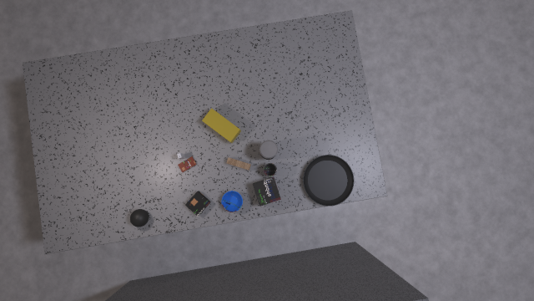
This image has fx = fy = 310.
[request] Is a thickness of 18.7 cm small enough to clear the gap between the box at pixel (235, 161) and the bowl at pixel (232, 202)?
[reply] No
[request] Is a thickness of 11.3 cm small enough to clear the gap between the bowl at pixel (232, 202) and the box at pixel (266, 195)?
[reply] No
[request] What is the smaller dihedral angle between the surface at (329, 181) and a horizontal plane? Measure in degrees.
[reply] 0
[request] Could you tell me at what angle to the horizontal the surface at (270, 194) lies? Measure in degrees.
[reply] 0
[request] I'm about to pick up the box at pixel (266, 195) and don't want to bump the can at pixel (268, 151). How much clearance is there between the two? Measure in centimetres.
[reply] 6.8
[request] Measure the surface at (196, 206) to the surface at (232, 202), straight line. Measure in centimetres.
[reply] 13.7
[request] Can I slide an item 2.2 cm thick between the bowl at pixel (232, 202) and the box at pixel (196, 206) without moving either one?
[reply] Yes
